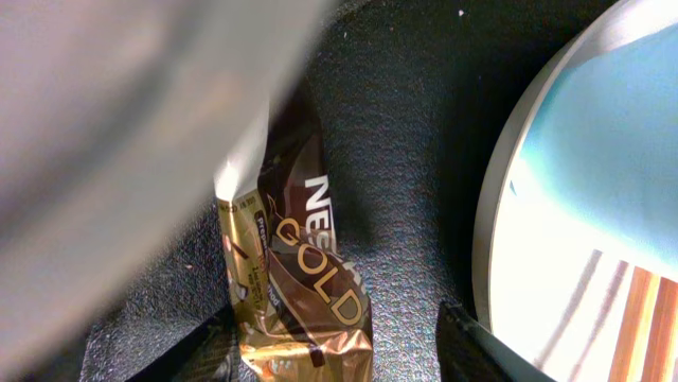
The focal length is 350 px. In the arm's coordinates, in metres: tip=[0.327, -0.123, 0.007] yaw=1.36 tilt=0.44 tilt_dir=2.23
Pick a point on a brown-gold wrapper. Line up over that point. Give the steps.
Brown-gold wrapper: pixel (302, 277)
Going straight down, the gripper lands at: (322, 291)
Error right in the image ≈ -0.011 m
Error up in the image ≈ 0.015 m
Image right, in the arm's axes = (cos(yaw), sin(yaw)) = (cos(1.36), sin(1.36)) = (0.209, 0.978)
Image up, in the arm's axes = (-sin(yaw), cos(yaw)) = (-0.978, 0.209)
Move = error right × image right + error up × image up = -0.011 × (0.209, 0.978) + 0.015 × (-0.978, 0.209) = (-0.017, -0.008) m
Target = tip + move = (0.327, -0.123) + (-0.017, -0.008) = (0.310, -0.131) m
Length of the move = √((-0.017)² + (-0.008)²) = 0.019 m
Already lined up (within 0.02 m)? 0.019 < 0.02, so yes
